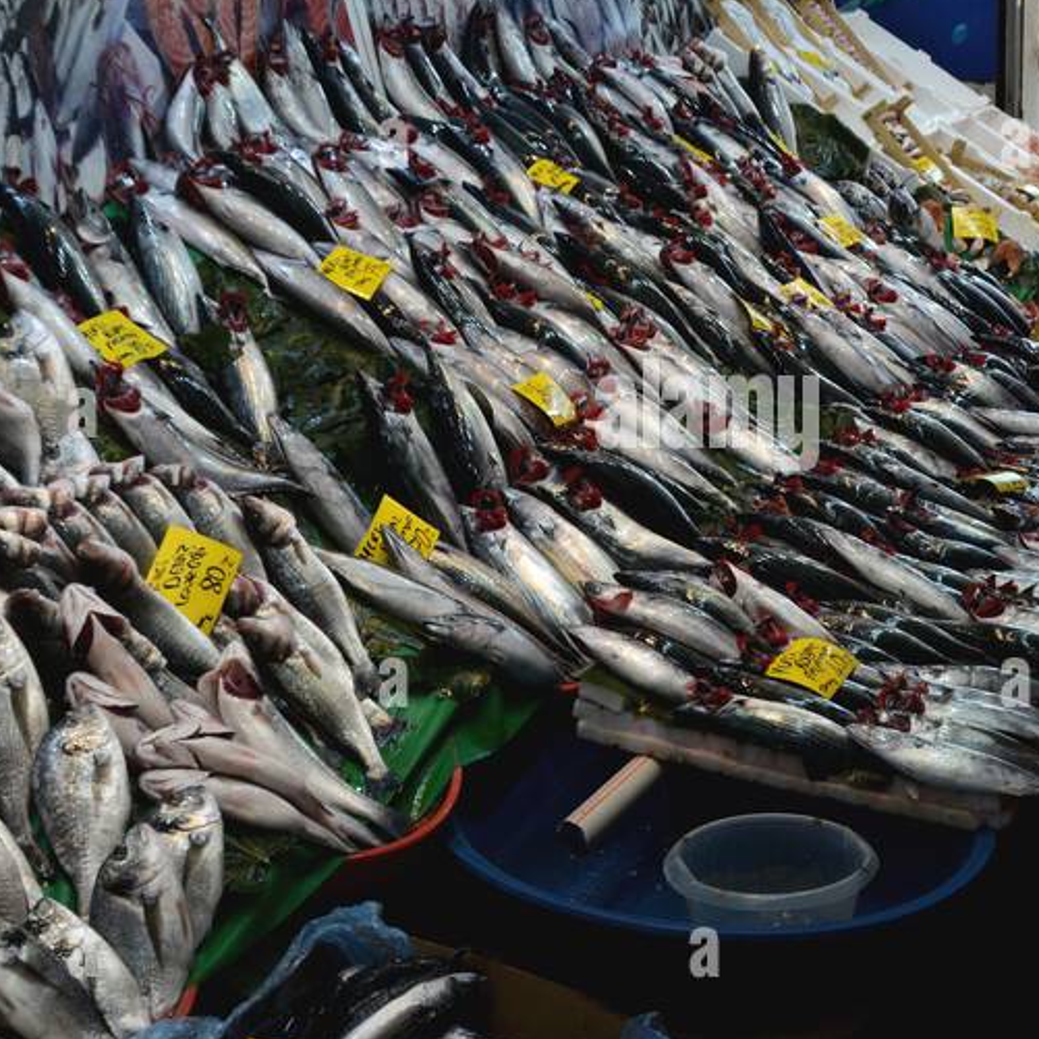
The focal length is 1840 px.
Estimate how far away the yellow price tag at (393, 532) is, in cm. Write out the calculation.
Edge pixels: (371, 516), (440, 546)
True span ≈ 16.3 cm
Span in the image = √((440 − 371)² + (546 − 516)²) = 75 px
Distance from the camera = focal length × true span ÷ span in the image = 1840 × 16.3 ÷ 75 = 399.9 cm
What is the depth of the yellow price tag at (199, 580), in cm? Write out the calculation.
Edge pixels: (223, 542), (189, 622)
True span ≈ 16.2 cm
Span in the image = √((223 − 189)² + (622 − 542)²) = 87 px
Distance from the camera = focal length × true span ÷ span in the image = 1840 × 16.2 ÷ 87 = 342.6 cm
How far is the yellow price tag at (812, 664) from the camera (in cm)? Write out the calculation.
Edge pixels: (777, 652), (851, 677)
True span ≈ 16.4 cm
Span in the image = √((851 − 777)² + (677 − 652)²) = 78 px
Distance from the camera = focal length × true span ÷ span in the image = 1840 × 16.4 ÷ 78 = 386.9 cm
